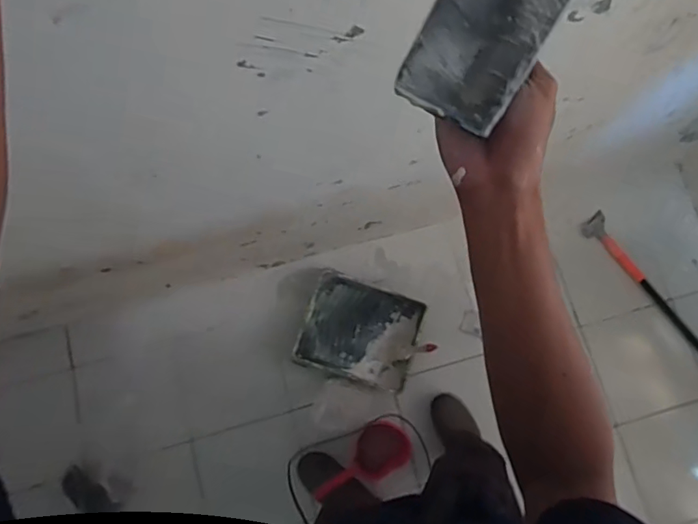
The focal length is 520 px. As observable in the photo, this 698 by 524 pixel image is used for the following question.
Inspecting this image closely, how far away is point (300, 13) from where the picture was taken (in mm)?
613

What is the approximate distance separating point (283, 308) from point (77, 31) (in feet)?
3.600

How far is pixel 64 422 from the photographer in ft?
5.085

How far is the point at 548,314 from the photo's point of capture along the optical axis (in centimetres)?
37.5

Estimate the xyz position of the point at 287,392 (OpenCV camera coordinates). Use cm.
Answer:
(-18.4, 40.0, 163.8)

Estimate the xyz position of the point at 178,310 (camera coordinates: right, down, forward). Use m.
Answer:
(-0.508, 0.146, 1.622)

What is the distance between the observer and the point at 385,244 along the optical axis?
5.239 ft

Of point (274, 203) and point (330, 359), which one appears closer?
point (274, 203)

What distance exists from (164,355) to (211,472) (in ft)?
1.212

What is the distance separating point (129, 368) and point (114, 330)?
11.8cm

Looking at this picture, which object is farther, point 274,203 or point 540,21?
point 274,203

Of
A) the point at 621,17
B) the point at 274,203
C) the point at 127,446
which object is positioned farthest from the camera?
the point at 127,446

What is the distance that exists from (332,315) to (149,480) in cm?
67.2

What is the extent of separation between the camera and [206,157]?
0.908 m

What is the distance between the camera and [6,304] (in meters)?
1.288

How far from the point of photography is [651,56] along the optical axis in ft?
3.015

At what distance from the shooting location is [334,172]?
1.110m

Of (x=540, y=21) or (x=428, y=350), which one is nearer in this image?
(x=540, y=21)

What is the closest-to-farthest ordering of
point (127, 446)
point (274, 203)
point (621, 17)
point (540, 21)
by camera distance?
point (540, 21)
point (621, 17)
point (274, 203)
point (127, 446)

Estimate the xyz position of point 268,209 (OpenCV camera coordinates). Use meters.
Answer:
(-0.175, -0.116, 1.173)

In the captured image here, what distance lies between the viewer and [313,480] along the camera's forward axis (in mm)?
1441

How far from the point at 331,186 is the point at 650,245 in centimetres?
115.1

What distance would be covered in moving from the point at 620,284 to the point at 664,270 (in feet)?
0.705
